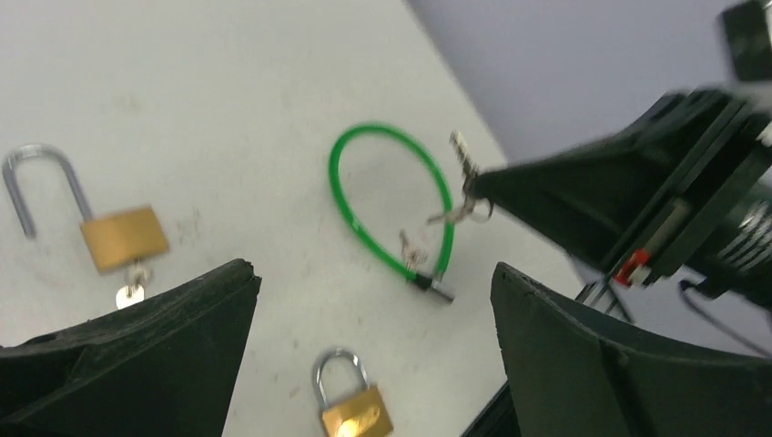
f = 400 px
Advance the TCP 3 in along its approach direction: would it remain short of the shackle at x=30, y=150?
Yes
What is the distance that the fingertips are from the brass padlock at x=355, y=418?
11.7 in
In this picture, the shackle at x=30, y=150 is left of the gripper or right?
Left
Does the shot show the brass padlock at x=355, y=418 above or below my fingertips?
Below
